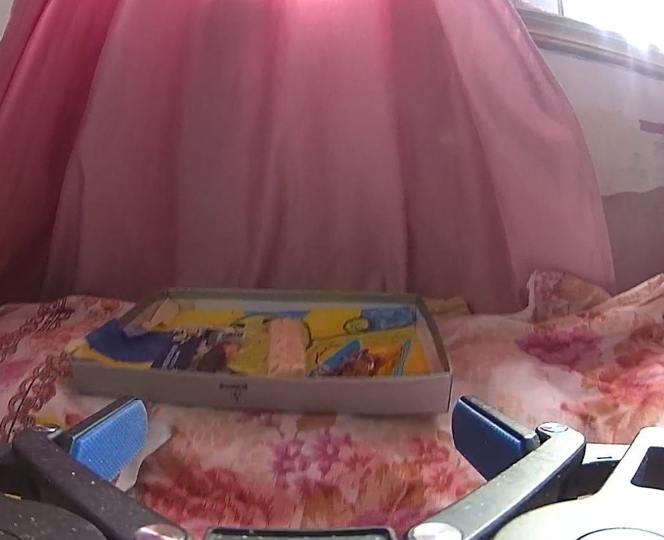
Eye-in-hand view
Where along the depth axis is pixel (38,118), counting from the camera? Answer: about 607 mm
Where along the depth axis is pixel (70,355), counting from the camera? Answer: about 395 mm
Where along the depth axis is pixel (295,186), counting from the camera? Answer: about 725 mm
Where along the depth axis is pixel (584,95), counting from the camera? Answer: about 714 mm
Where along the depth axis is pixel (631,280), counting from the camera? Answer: about 755 mm
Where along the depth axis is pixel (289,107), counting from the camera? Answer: about 691 mm
